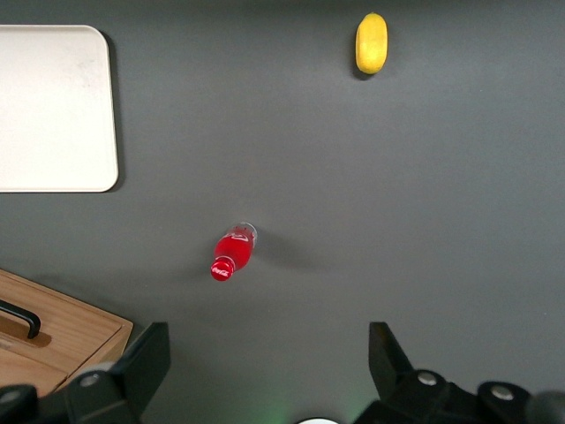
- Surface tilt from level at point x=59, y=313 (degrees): 87
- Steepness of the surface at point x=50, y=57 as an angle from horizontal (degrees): 0
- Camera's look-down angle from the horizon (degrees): 81
